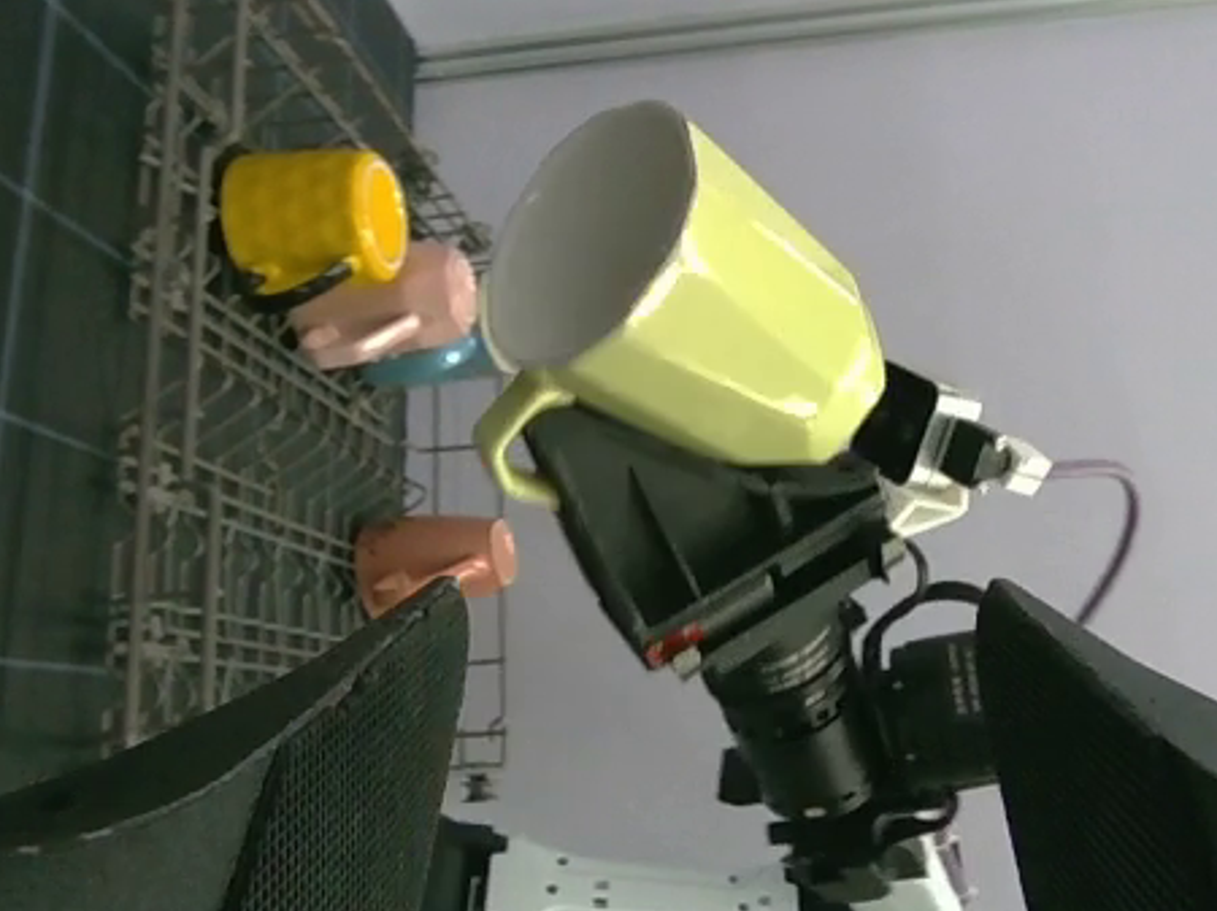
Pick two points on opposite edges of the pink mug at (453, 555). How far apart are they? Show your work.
True span ≈ 11.5 cm
Edges: (355, 573), (512, 545)
Apparent span = √((512 - 355)² + (573 - 545)²) = 159 px
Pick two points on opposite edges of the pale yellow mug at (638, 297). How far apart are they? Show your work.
True span ≈ 10.1 cm
Edges: (482, 324), (840, 264)
Apparent span = √((840 - 482)² + (324 - 264)²) = 363 px
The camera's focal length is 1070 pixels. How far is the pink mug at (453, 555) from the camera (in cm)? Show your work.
Distance = focal length · true span / apparent span = 1070 · 11.5 / 159 = 77.4 cm
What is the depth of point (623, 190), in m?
0.273
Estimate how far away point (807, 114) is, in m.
1.040
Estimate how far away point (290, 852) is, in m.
0.088
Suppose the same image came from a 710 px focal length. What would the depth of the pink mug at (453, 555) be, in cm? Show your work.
Distance = focal length · true span / apparent span = 710 · 11.5 / 159 = 51.4 cm
